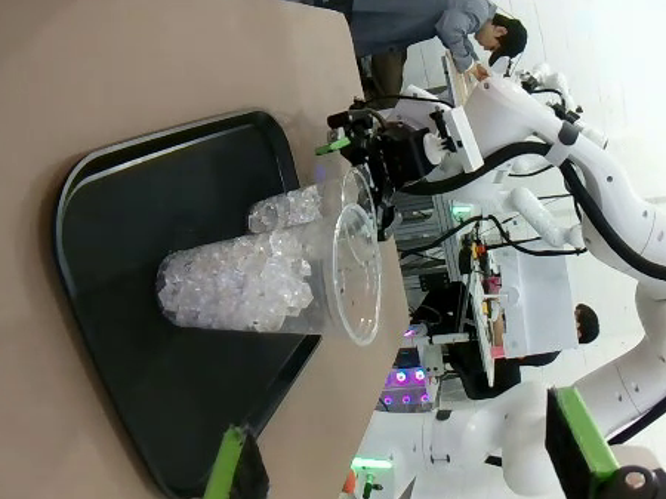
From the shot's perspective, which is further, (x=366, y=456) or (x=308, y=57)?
(x=366, y=456)

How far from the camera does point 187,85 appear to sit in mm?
444

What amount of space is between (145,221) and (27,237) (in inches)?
4.31

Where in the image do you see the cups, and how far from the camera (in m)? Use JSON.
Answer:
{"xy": [259, 283], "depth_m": 0.338}

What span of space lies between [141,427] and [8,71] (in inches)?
9.79

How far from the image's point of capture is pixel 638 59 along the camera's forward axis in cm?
330.8

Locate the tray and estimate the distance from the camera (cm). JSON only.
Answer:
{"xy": [120, 209], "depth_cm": 35.5}

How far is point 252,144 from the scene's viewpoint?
538mm

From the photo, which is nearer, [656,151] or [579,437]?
[579,437]

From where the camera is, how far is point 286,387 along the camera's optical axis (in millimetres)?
526

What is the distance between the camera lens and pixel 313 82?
715mm

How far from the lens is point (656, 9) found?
312.1 centimetres

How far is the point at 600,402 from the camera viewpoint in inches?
29.48

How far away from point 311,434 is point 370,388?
0.713 feet

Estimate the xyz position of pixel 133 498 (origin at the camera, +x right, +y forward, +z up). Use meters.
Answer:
(-0.142, 0.326, -0.168)

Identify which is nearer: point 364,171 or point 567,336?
point 364,171

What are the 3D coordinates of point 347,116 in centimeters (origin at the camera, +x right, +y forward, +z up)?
(1.3, 57.3, 14.6)

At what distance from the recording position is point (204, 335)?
0.43 metres

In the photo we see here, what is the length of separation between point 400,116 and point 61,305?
1.544 ft
